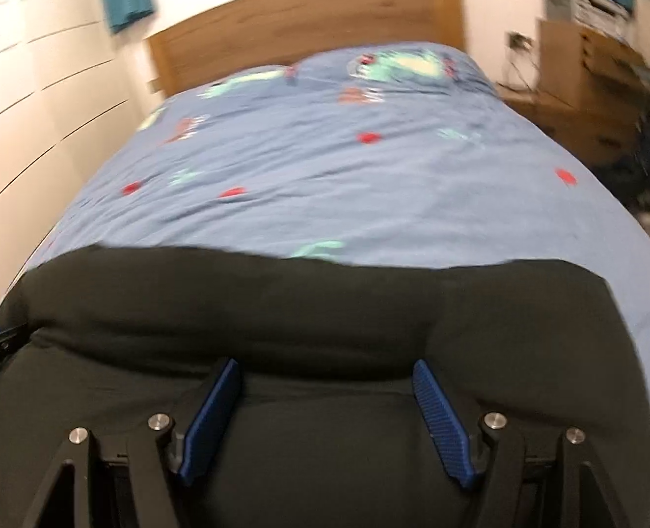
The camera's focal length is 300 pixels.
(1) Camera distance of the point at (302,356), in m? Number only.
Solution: 0.112
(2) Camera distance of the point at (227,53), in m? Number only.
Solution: 1.178
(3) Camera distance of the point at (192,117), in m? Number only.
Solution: 0.864
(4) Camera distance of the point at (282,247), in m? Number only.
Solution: 0.329
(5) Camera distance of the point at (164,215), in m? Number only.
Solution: 0.441
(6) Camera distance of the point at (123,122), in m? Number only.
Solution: 1.320
